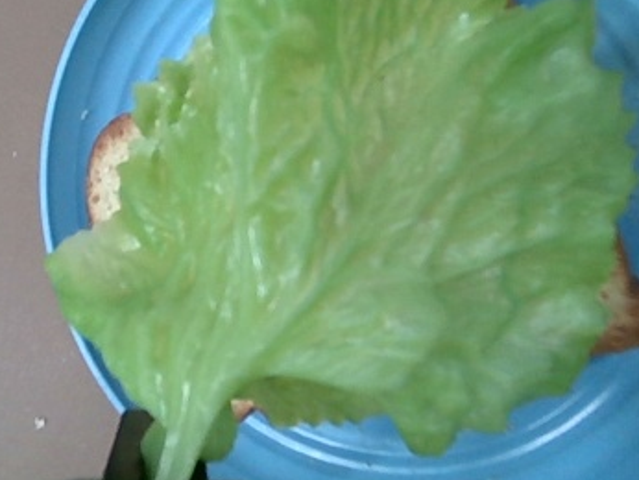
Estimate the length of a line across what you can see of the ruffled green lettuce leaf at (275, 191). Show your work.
Actual size ≈ 10.2 cm
Edge pixels: (50, 280), (599, 65)
Apparent size = √((599 - 50)² + (280 - 65)²) = 590 px
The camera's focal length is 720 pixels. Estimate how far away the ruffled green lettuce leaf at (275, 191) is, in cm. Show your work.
Distance = focal length · actual size / apparent size = 720 · 10.2 / 590 = 12.4 cm
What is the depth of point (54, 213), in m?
0.235
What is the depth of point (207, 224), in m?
0.119
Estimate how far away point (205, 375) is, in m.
0.121
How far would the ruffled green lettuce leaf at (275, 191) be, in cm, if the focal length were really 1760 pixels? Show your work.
Distance = focal length · actual size / apparent size = 1760 · 10.2 / 590 = 30.4 cm
